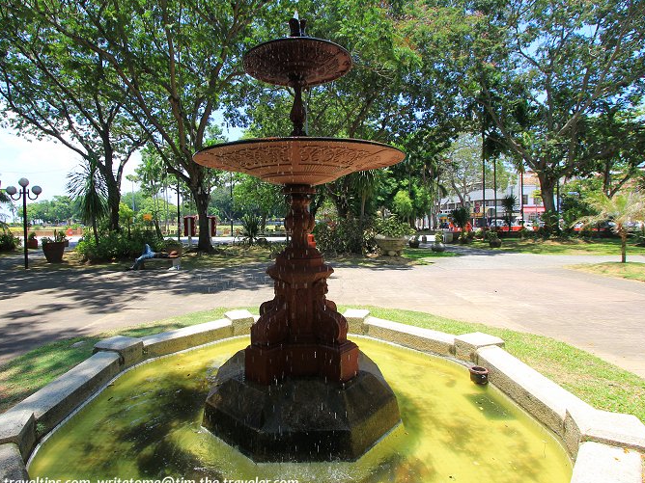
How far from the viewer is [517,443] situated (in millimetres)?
2943

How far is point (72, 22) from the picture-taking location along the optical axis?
38.9ft

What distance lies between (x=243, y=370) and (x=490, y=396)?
235cm

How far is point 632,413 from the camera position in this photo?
10.1 feet

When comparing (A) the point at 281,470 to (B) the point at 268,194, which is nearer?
(A) the point at 281,470

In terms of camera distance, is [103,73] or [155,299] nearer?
[155,299]

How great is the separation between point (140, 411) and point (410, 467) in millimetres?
2326

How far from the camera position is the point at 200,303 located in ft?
25.2

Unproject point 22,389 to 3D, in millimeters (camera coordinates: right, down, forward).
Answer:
(-2842, 1398, 3379)

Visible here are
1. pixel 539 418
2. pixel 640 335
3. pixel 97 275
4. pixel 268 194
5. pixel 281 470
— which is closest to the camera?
pixel 281 470

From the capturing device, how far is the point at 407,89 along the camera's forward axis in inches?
822

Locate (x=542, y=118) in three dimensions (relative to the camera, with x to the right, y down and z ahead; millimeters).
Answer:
(16275, -9225, 28703)

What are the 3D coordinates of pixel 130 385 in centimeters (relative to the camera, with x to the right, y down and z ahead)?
(-200, 149, 378)

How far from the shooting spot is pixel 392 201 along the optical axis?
132 ft

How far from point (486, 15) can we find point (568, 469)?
2644cm

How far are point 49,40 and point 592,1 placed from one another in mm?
27341

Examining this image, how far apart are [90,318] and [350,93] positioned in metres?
16.7

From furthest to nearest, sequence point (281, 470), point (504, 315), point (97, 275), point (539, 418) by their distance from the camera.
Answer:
1. point (97, 275)
2. point (504, 315)
3. point (539, 418)
4. point (281, 470)

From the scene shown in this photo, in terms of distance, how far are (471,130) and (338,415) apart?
29716mm

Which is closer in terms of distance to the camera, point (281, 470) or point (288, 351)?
point (281, 470)

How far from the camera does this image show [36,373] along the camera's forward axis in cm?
375

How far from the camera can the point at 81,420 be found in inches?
121

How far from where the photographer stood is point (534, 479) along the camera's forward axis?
256 centimetres
